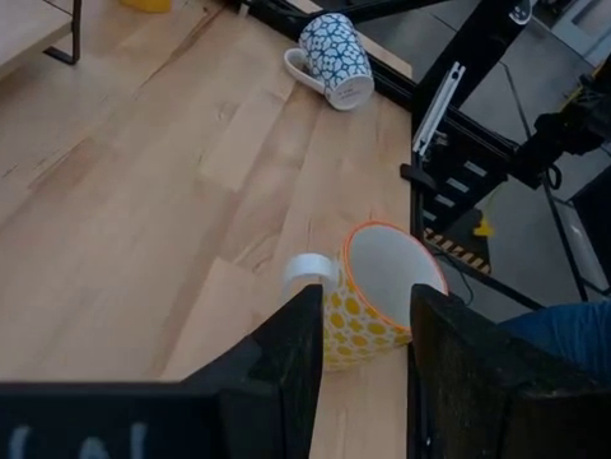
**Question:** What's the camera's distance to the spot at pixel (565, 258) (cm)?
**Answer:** 260.5 cm

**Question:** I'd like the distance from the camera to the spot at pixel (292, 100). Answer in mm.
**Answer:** 547 mm

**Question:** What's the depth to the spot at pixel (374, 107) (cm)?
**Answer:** 64.4 cm

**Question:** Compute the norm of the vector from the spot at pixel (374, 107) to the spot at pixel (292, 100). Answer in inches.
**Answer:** 6.3 in

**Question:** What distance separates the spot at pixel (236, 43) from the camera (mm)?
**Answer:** 564 mm

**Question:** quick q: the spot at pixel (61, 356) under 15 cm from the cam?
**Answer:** No

